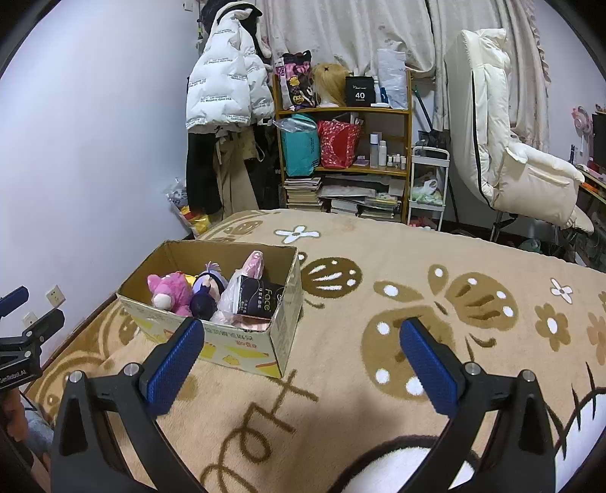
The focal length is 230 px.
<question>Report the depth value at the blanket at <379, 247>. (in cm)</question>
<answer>That's 50.0 centimetres.</answer>
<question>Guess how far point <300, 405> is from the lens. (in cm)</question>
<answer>The camera is 23.4 centimetres from point <300, 405>.</answer>
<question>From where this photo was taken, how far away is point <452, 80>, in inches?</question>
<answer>It's roughly 27.4 inches from the lens.</answer>
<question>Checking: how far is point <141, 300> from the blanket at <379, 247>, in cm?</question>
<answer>47.9 centimetres</answer>
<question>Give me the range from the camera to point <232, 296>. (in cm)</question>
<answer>Estimated at 27.1 centimetres.</answer>
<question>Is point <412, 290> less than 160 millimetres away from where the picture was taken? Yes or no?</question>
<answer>No.</answer>
